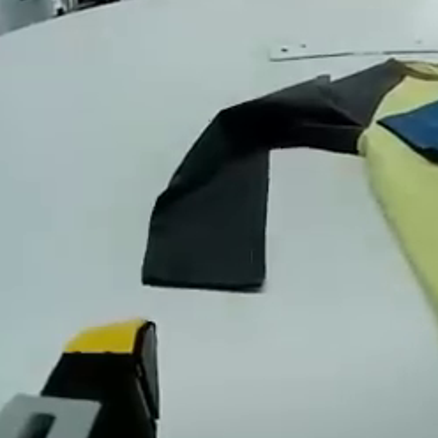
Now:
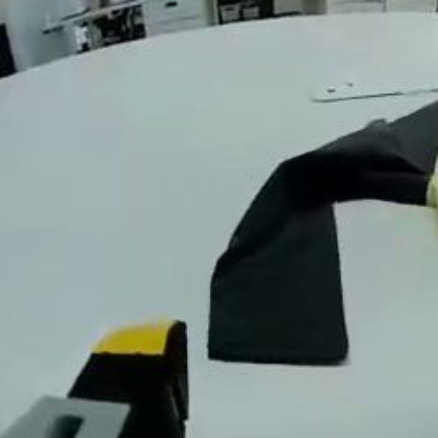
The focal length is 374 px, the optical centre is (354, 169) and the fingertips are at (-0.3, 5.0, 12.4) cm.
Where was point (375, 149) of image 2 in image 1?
[313, 101]
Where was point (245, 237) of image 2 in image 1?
[185, 176]
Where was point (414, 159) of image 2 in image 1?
[350, 113]
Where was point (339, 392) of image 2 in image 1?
[255, 318]
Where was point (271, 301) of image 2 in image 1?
[201, 233]
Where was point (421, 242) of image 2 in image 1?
[348, 189]
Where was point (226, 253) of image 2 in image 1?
[167, 191]
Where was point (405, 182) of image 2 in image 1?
[338, 133]
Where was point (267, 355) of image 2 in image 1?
[193, 281]
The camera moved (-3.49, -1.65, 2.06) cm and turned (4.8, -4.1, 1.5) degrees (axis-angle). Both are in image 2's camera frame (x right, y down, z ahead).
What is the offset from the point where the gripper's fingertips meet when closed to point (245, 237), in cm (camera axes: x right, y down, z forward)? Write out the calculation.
In image 1: (185, 176)
Lens distortion: too large to triangulate
Depth ~ 27.7 cm
Right of the camera ~ -8.4 cm
Down from the camera ~ 5.3 cm
From the fingertips = (right, down, depth) - fingertips = (-8.4, 5.3, 27.7) - (-0.3, 5.0, 12.4) = (-8.1, 0.3, 15.3) cm
Between the fingers? no
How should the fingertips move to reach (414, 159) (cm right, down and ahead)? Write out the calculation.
In image 1: (350, 113)
Lens distortion: small
Corrected for the turn = (350, 113) rotated by (-4.8, 4.1, -1.5) degrees = (376, 144)
Disparity in x = 376 - 414 = -38 px
Pixels from centre = 376 - 354 = 22 px
Depth = (focal length * move right - pixels from centre * move ahead) / disparity = (374 * (-3.49) - 22 * 2.06) / (-38) = (-1305.26 - 45.32) / (-38) = -1350.58 / (-38) = 35.5 cm
Right of the camera = (x - centre x) * depth / focal length = (414 - 354) * 35.5 / 374 = 5.7 cm
Down from the camera = (y - centre y) * depth / focal length = (159 - 169) * 35.5 / 374 = -0.9 cm
From the fingertips = (right, down, depth) - fingertips = (5.7, -0.9, 35.5) - (-0.3, 5.0, 12.4) = (6.0, -5.9, 23.1) cm
Between the fingers? no
